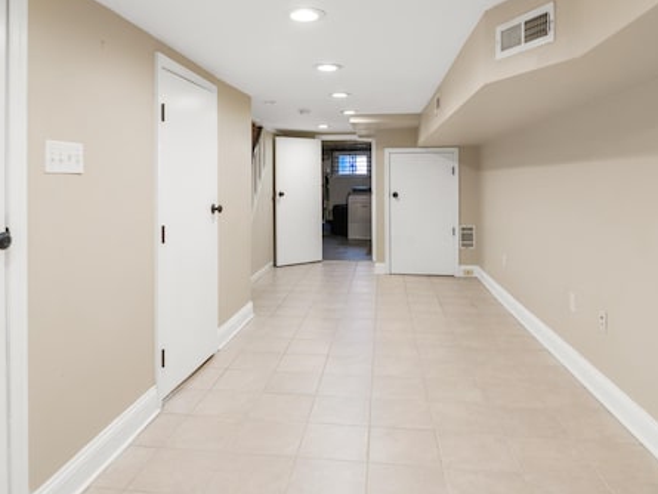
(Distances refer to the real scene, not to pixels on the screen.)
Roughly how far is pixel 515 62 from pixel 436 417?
1839mm

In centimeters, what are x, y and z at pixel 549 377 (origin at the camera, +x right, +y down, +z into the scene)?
(139, 82, 315)

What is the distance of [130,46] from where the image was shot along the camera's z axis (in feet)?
7.74

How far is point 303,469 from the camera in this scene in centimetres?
215

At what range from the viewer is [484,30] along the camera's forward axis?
97.0 inches

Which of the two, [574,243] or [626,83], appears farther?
[574,243]

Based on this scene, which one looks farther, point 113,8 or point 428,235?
point 428,235

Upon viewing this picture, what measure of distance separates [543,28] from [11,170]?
2.17 m

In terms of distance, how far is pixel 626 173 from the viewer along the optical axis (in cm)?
254

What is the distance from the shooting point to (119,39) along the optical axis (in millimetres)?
2254

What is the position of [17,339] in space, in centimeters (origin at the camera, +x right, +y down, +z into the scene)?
(-106, 31, 163)

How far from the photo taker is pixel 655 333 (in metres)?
2.29

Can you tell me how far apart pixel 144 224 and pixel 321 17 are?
4.60 feet

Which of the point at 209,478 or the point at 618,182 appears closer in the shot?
the point at 209,478

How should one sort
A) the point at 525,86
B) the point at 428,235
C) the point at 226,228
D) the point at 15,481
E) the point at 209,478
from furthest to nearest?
the point at 428,235 → the point at 226,228 → the point at 525,86 → the point at 209,478 → the point at 15,481

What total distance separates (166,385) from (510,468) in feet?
6.07

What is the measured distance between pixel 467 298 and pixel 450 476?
11.3 feet

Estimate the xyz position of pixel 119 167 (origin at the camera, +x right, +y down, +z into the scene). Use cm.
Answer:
(-100, -38, 227)

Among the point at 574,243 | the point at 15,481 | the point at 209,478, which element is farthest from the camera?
the point at 574,243

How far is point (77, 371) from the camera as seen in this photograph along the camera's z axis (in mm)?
1995

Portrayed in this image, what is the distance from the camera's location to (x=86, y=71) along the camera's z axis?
2.00 meters

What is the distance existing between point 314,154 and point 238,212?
3.51 m

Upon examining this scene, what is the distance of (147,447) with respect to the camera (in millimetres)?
2330
